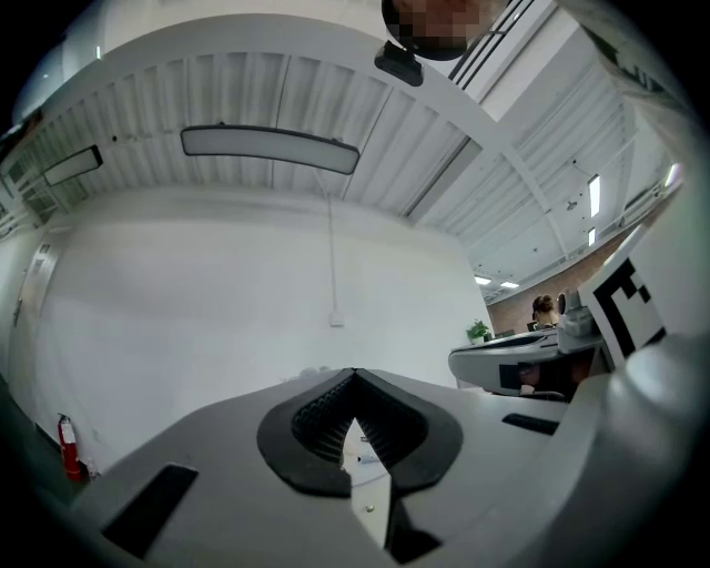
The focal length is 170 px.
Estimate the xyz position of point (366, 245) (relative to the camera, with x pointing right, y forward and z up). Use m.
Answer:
(0.105, 1.522, 0.366)

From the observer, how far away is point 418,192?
1.687m

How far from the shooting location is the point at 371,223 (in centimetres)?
170.9

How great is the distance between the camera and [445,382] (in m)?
1.168

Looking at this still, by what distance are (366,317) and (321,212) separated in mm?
1073

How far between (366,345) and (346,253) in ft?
2.477

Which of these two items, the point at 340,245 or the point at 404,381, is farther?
the point at 340,245

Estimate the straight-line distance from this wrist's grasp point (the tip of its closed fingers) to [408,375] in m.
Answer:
1.213

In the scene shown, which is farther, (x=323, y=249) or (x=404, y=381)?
(x=323, y=249)

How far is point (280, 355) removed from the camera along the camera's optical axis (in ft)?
2.846

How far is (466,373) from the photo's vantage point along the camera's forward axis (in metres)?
0.122

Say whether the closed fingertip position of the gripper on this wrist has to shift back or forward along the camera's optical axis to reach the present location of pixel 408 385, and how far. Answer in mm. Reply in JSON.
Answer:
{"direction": "back", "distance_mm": 33}

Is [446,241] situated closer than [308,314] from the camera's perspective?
No

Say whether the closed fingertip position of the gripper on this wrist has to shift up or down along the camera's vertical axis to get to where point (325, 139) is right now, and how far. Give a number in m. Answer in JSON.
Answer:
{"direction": "up", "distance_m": 0.999}

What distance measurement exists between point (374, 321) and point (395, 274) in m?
0.519

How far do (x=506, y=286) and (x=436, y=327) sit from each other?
5.433 metres

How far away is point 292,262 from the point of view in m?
1.165

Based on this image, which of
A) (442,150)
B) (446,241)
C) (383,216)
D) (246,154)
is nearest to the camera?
(246,154)

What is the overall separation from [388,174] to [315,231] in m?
0.934

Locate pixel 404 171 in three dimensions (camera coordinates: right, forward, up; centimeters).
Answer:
(48.8, 143.9, 113.3)

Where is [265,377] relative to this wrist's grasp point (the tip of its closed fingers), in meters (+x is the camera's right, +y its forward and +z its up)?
(-0.499, 0.674, -0.456)

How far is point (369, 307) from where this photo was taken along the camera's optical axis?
123.0cm

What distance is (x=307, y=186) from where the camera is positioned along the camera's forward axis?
1.517 meters

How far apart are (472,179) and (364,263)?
5.421 feet

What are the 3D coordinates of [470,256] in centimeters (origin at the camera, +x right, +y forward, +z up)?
(250.6, 317.8, 61.5)

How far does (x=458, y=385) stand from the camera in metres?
1.173

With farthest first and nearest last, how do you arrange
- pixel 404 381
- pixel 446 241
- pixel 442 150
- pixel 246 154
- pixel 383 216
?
1. pixel 446 241
2. pixel 383 216
3. pixel 442 150
4. pixel 246 154
5. pixel 404 381
